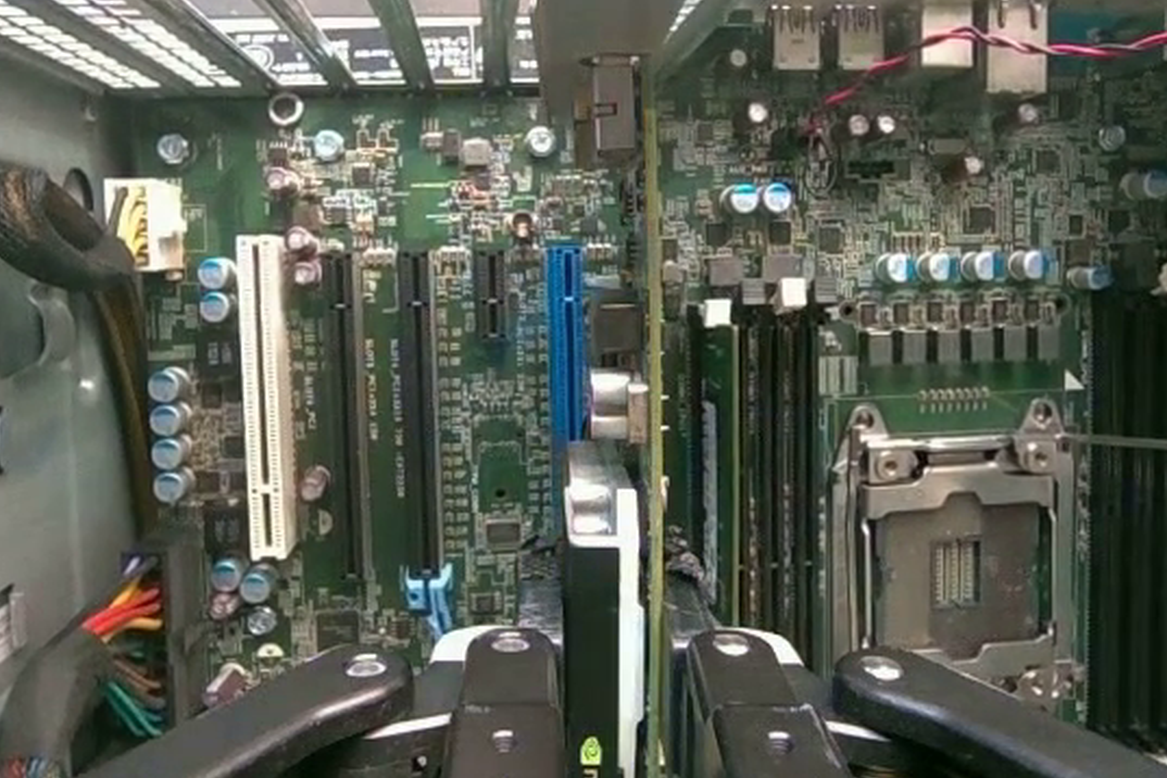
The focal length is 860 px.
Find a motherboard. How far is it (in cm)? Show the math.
Position in the image: (394, 309)
Opposite edges: (148, 335), (1092, 381)
Apparent span = √((1092 - 148)² + (381 - 335)²) = 945 px
Physical span ≈ 27.5 cm
Depth = focal length · physical span / apparent span = 860 · 27.5 / 945 = 25.0 cm
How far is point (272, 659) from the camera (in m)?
0.241
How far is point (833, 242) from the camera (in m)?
0.248
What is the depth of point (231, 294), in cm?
23.2
